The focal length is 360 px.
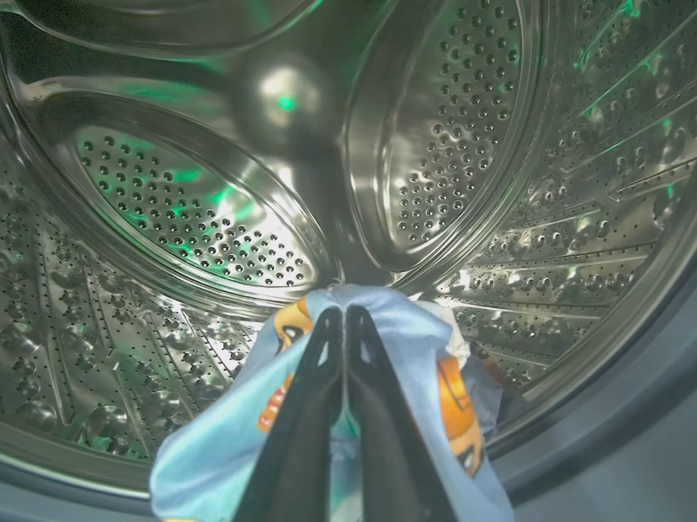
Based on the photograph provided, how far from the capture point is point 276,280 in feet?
1.53

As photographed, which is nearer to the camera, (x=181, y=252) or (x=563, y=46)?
(x=563, y=46)

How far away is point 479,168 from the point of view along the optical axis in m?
0.40

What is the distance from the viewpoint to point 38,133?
335 mm

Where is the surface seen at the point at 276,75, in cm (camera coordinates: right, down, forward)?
(-6.5, -16.8, 31.5)

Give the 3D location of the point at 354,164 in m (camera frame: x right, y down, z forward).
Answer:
(0.006, -0.101, 0.369)

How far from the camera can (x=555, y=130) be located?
338 millimetres

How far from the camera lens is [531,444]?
6.12 inches

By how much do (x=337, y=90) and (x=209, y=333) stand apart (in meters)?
0.30

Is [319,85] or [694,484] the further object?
[319,85]

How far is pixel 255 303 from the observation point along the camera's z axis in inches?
18.45

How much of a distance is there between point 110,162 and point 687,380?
1.543ft

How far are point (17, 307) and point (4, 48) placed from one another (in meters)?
0.22

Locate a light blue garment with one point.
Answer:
[209,449]

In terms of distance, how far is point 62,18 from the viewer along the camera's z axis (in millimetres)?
284

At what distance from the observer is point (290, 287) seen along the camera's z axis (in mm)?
469

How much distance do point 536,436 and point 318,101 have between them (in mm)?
308

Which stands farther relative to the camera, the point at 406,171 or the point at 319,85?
the point at 406,171
